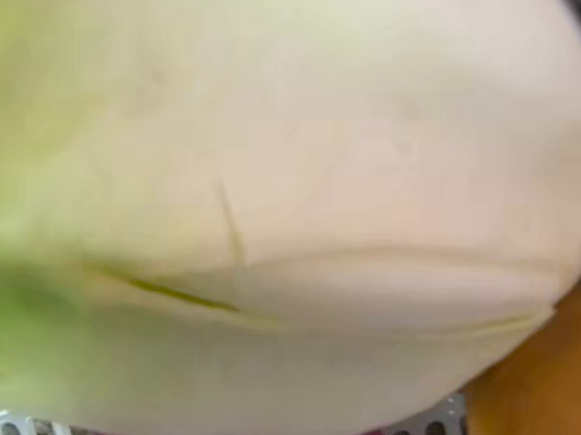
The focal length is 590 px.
What's the depth to the spot at (152, 123) (centimetres)?
6.3cm
Can you tell how far the spot at (415, 137) is from the camera (centimetres)?
7.1cm
distance from camera to the spot at (489, 40) (centimetres)?
7.4cm
what is distance of the spot at (83, 180) to the camera
(Unit: centimetres)
6.1cm
Measure how far the spot at (489, 40) and the spot at (409, 201) are from each other. (Unit: centimetres)
2.0cm
distance the spot at (83, 180) and the spot at (293, 194)
(Unit: centimetres)
2.3cm
is the spot at (120, 241) further away than 3.1cm from cam
(Y/N)
Y
